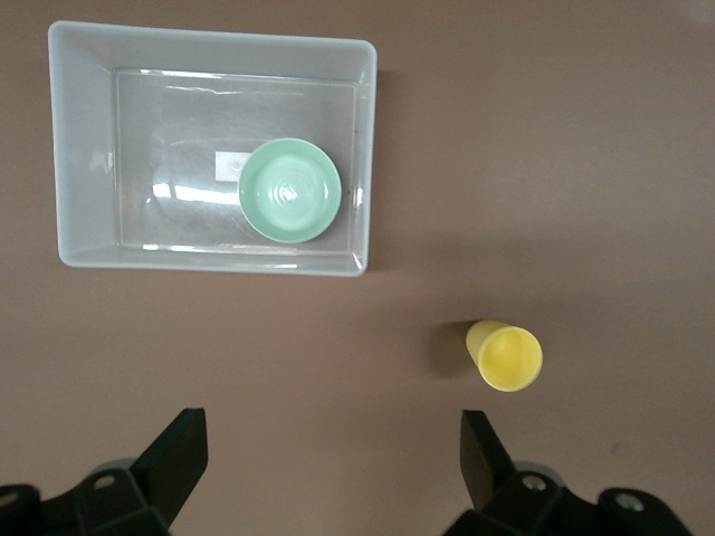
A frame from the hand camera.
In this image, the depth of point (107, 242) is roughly 20.5 inches.
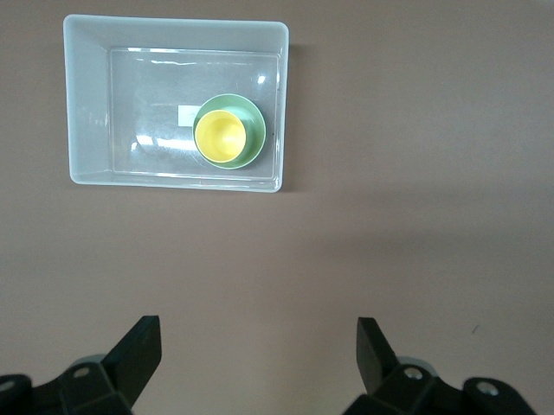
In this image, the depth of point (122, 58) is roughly 22.4 inches.
